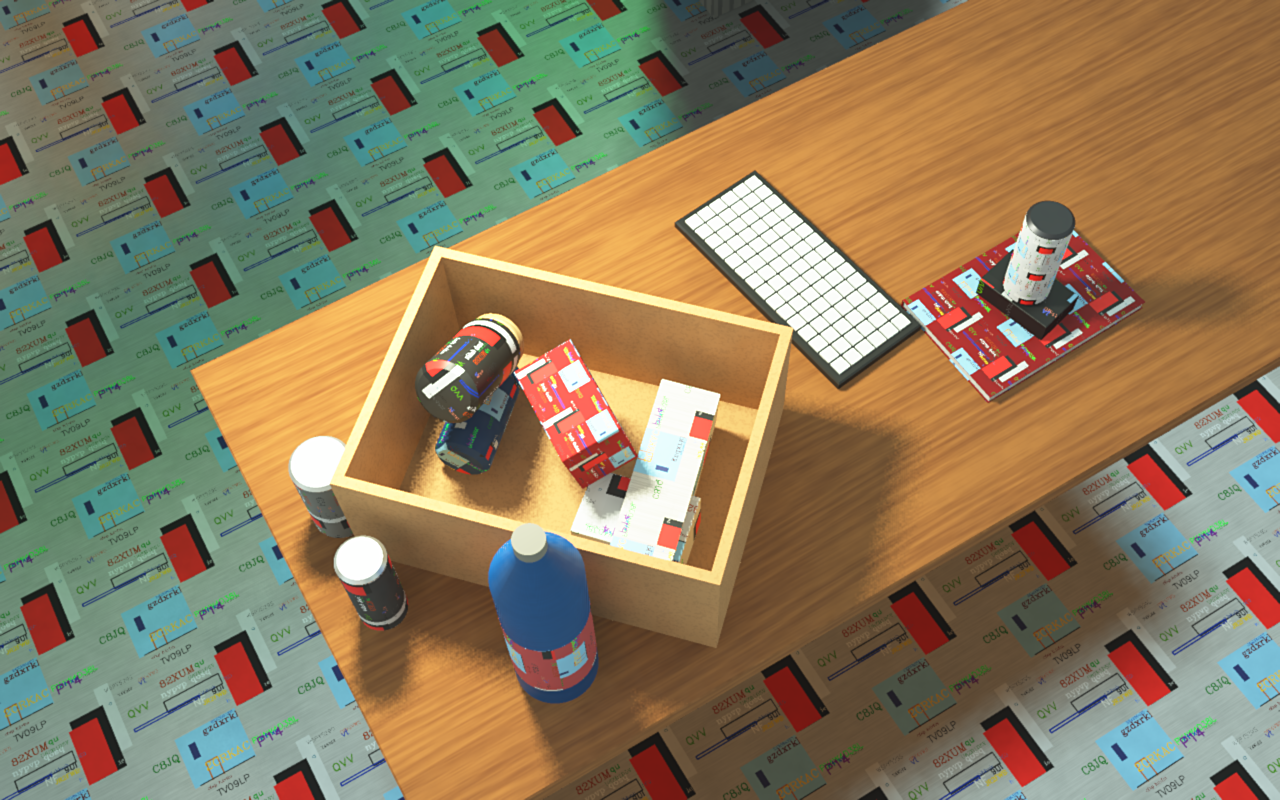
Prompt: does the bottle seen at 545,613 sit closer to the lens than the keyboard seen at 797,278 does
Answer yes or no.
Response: Yes

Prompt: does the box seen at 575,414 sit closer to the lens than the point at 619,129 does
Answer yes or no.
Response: Yes

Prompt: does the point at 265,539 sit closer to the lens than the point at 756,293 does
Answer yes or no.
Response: No

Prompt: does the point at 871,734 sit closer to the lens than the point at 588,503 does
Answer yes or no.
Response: No

